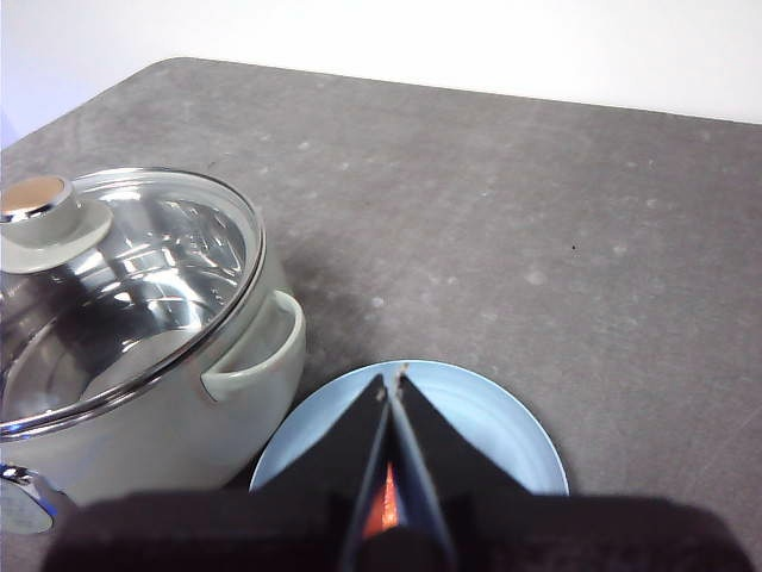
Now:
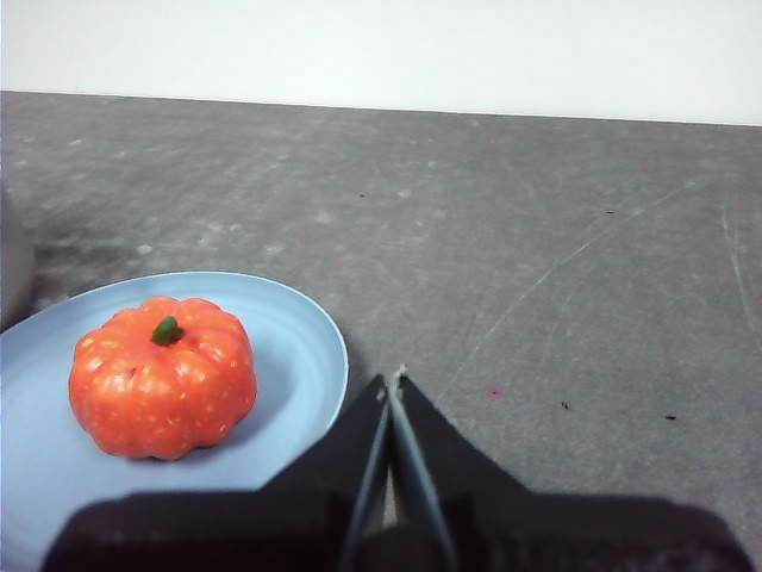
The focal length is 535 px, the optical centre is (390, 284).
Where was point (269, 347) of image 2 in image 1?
[492, 447]
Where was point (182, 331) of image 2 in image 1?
hidden
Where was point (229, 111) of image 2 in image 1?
[436, 103]
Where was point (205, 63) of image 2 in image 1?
[416, 48]
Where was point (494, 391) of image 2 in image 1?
hidden
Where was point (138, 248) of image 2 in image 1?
[372, 300]
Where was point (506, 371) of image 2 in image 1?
hidden
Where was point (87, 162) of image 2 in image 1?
[317, 175]
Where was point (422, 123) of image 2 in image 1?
[642, 131]
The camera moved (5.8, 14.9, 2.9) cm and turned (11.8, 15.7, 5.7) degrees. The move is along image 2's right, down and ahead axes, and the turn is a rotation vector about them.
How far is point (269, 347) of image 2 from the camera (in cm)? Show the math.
In image 1: (492, 447)
Lens distortion: small
Without the rotation = (492, 447) rotated by (-11.8, -15.7, -5.7) degrees = (369, 569)
Shift in y = 569 - 347 = 222 px
Pixels from centre = 569 - 284 = 285 px
Depth = (focal length × move down - pixels from centre × move ahead) / shift = (535 × 14.9 - 285 × 2.9) / 222 = (7971.5 - 826.5) / 222 = 7145 / 222 = 32.2 cm
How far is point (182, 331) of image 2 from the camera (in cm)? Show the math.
In image 1: hidden, so can't triangulate
Depth by eye ≈ 24.8 cm
